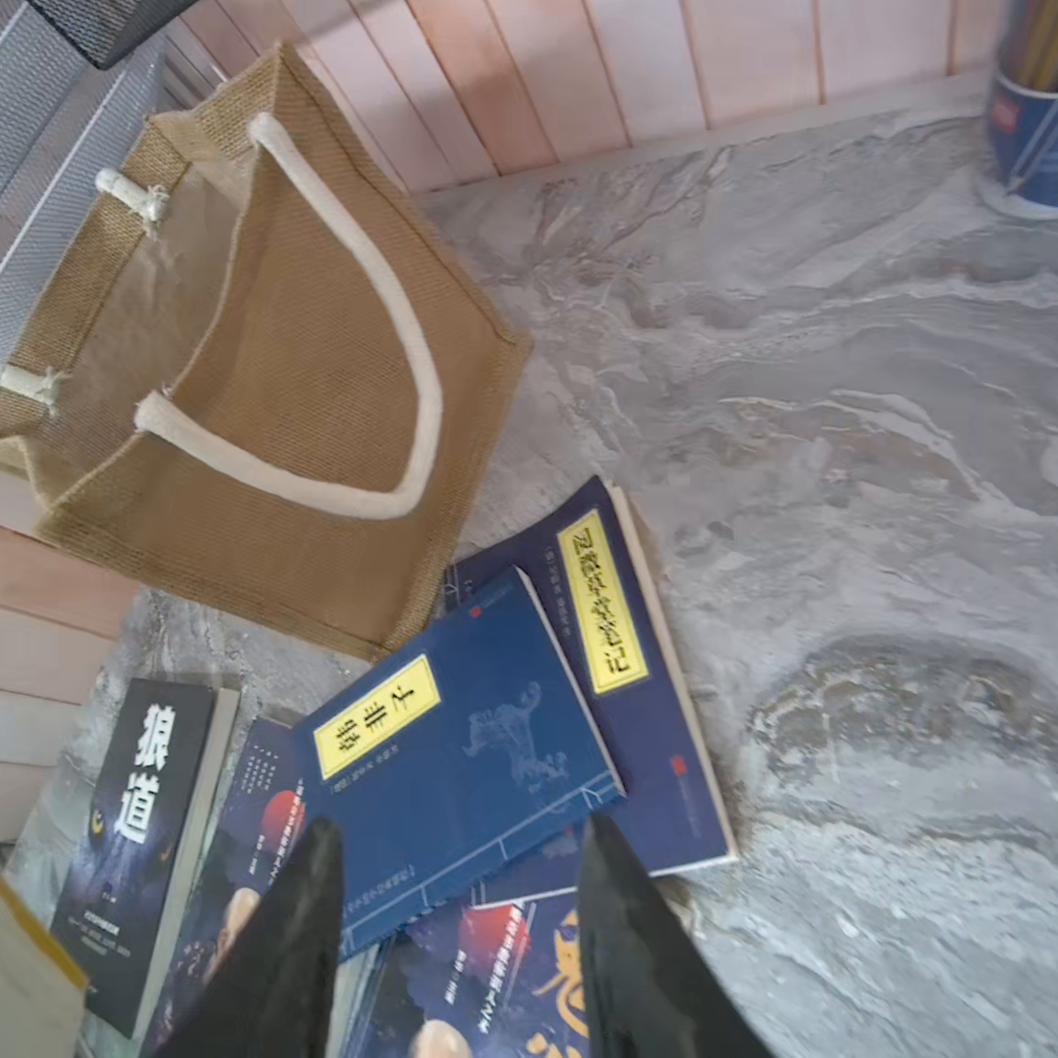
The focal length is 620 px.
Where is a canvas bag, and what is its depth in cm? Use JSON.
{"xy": [233, 330], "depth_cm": 26.4}
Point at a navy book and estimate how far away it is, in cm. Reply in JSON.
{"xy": [581, 556], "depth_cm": 35.9}
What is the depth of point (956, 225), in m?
0.328
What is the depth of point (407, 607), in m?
0.414
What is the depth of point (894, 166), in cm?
36.1
